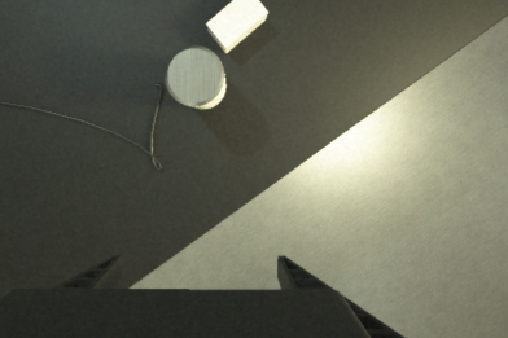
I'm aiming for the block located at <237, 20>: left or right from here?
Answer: Right, I think.
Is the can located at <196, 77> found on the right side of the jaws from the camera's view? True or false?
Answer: false
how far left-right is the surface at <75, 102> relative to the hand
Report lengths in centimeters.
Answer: Estimate: 20.4 cm left.
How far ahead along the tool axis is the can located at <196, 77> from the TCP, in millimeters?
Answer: About 240 mm, forward only.
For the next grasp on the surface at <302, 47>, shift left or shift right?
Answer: That's right.
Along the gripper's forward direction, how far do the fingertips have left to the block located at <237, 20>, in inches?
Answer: About 12.7 in, forward only.
